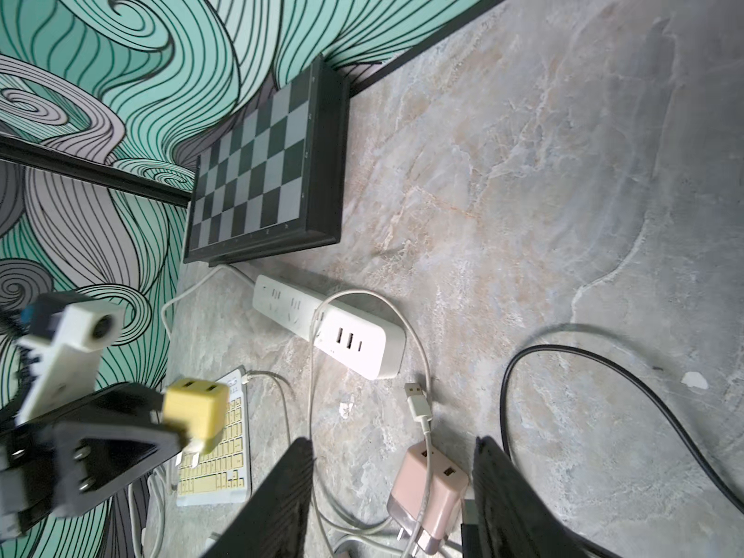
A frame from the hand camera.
what sideways move puts the gripper in line with the white power strip @ x=364, y=342?
=> Left 0.019m.
How far ahead, along the approach direction, is the white power strip @ x=364, y=342 from the gripper fingers?
=> 0.142m.
